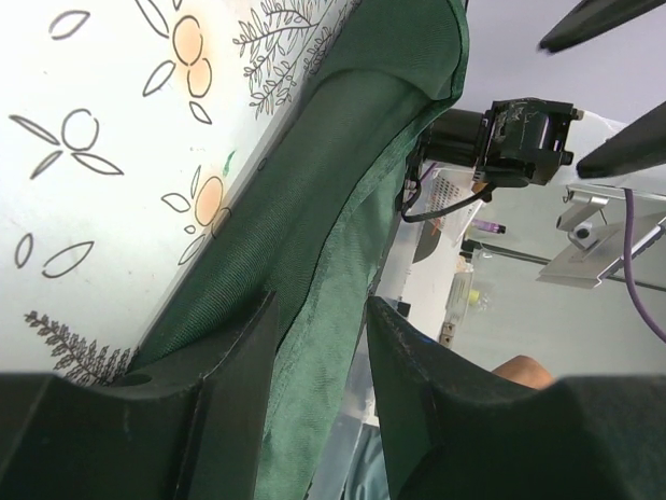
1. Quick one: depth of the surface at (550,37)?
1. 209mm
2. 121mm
2
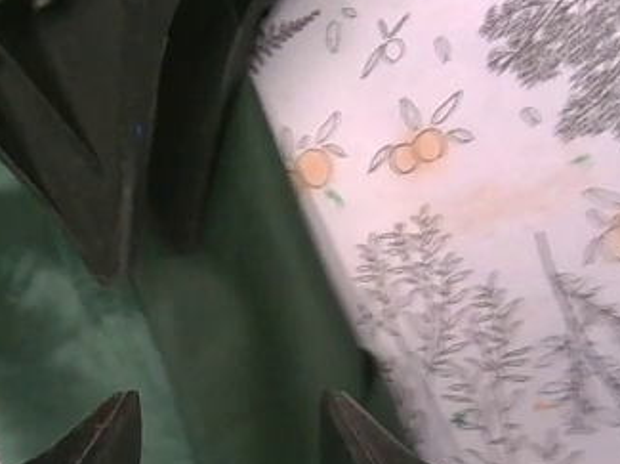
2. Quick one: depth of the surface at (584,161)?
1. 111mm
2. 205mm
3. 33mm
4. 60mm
2
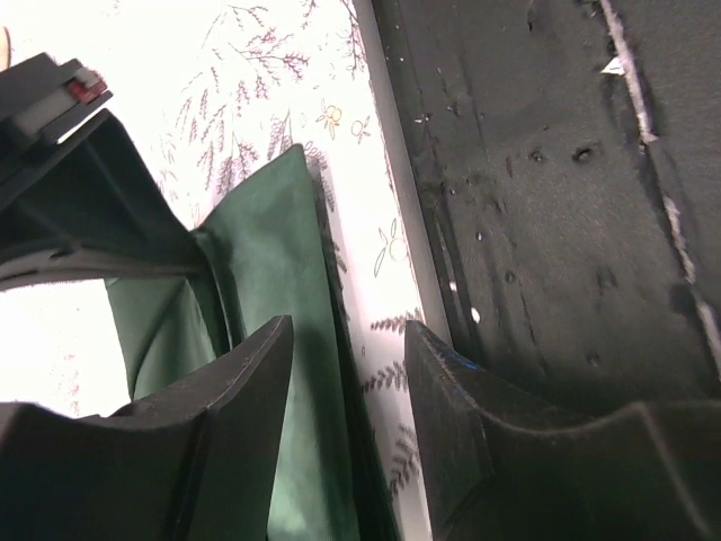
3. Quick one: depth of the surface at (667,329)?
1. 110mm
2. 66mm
1
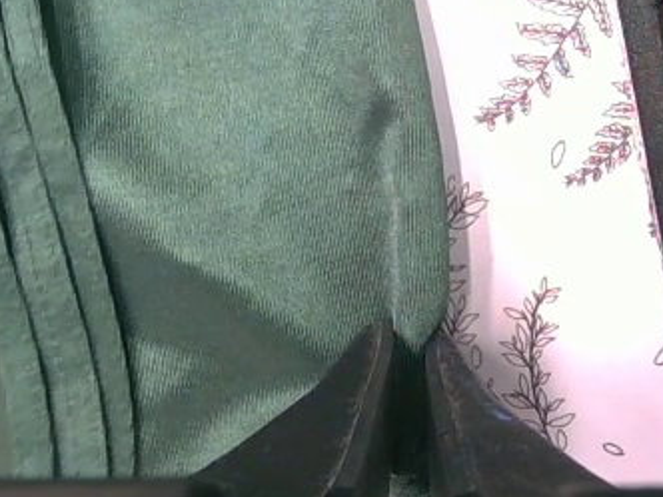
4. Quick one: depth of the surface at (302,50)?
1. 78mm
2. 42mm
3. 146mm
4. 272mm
3
